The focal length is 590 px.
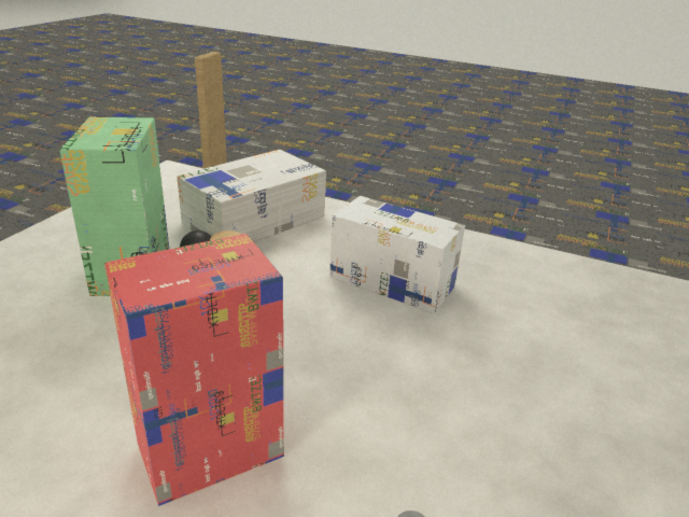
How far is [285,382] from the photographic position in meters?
0.503

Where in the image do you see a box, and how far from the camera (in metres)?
(395, 252), 0.592 metres

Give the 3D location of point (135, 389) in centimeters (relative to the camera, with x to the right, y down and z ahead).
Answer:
(-12.8, 8.0, 36.0)

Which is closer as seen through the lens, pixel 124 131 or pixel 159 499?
pixel 159 499

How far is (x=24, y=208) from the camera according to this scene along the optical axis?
217.7 cm

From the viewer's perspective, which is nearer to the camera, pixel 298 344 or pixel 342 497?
pixel 342 497

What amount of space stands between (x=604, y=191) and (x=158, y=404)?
2.593 m

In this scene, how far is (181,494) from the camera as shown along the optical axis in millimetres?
399

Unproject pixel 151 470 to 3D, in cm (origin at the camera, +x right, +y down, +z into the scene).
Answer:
(-12.5, 13.7, 38.2)

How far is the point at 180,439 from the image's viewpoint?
1.231 feet

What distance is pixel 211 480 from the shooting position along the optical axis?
1.337 ft

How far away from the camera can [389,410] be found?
48.1 centimetres

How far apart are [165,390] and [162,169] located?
1.980 feet

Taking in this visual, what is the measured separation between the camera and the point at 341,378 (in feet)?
1.677

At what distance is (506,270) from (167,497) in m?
0.445

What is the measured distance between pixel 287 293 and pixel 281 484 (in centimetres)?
23.9

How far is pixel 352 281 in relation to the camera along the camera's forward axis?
637 mm

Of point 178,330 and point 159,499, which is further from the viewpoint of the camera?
point 159,499
